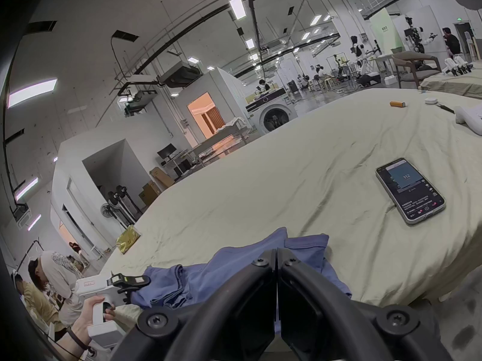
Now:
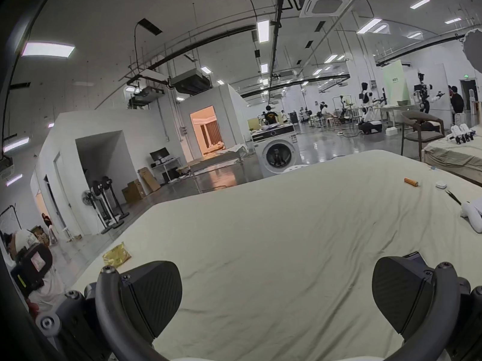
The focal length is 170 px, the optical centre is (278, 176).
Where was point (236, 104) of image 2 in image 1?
[231, 85]
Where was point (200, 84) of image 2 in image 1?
[189, 74]
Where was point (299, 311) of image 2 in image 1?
[265, 237]
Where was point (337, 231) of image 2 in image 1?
[314, 159]
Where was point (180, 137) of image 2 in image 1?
[183, 129]
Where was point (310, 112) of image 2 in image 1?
[307, 77]
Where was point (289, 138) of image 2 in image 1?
[283, 101]
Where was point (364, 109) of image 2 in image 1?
[359, 63]
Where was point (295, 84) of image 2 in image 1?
[286, 53]
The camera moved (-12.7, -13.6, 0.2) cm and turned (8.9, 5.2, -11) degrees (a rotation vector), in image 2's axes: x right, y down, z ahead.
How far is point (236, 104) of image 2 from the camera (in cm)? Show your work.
Same point in image 1: (231, 85)
Lens distortion: too large to triangulate
Estimated depth ≈ 697.5 cm
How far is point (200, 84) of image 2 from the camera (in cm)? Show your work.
Same point in image 1: (189, 74)
Lens distortion: too large to triangulate
Estimated depth ≈ 543.4 cm
